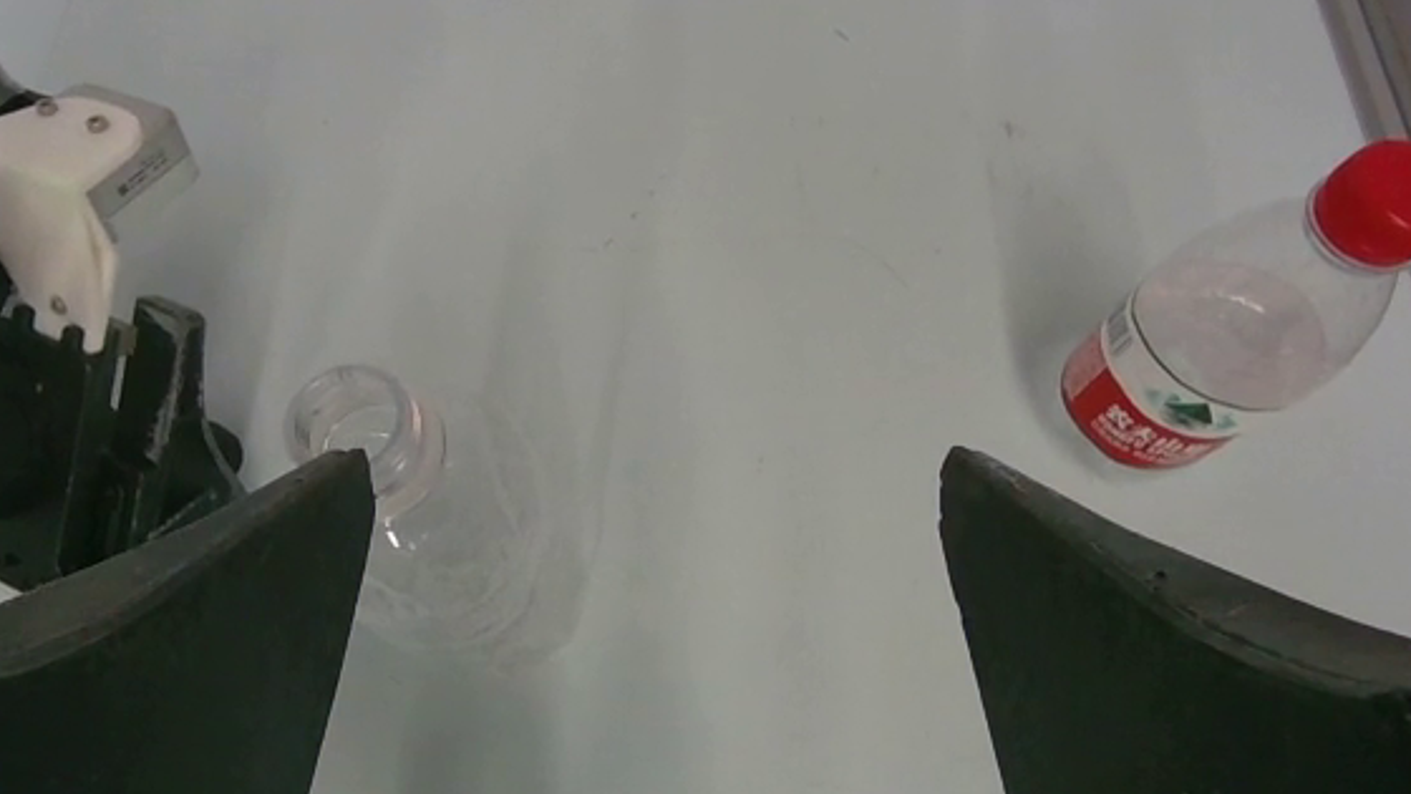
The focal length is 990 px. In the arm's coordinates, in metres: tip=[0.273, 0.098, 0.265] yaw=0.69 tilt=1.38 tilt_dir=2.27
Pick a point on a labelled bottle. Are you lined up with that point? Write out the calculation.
Labelled bottle: pixel (1266, 306)
Going straight down, the gripper lands at: (700, 721)
Offset right in the picture ≈ 0.179 m
Offset up in the picture ≈ 0.100 m
Picture right, in the arm's axes = (cos(yaw), sin(yaw)) = (cos(0.69), sin(0.69)) = (0.771, 0.637)
Picture up, in the arm's axes = (-sin(yaw), cos(yaw)) = (-0.637, 0.771)
Move = offset right × picture right + offset up × picture up = 0.179 × (0.771, 0.637) + 0.100 × (-0.637, 0.771) = (0.074, 0.191) m
Goal = tip + move = (0.273, 0.098) + (0.074, 0.191) = (0.347, 0.289) m
Length of the move = √(0.074² + 0.191²) = 0.205 m
Lined up (within 0.02 m)? 0.205 ≥ 0.02, so no
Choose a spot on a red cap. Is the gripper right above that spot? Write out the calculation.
Red cap: pixel (1384, 207)
Going straight down, the gripper lands at: (700, 721)
Offset right in the picture ≈ 0.188 m
Offset up in the picture ≈ 0.102 m
Picture right, in the arm's axes = (cos(yaw), sin(yaw)) = (cos(0.69), sin(0.69)) = (0.771, 0.637)
Picture up, in the arm's axes = (-sin(yaw), cos(yaw)) = (-0.637, 0.771)
Move = offset right × picture right + offset up × picture up = 0.188 × (0.771, 0.637) + 0.102 × (-0.637, 0.771) = (0.080, 0.198) m
Goal = tip + move = (0.273, 0.098) + (0.080, 0.198) = (0.353, 0.296) m
Length of the move = √(0.080² + 0.198²) = 0.214 m
Lined up (within 0.02 m)? 0.214 ≥ 0.02, so no
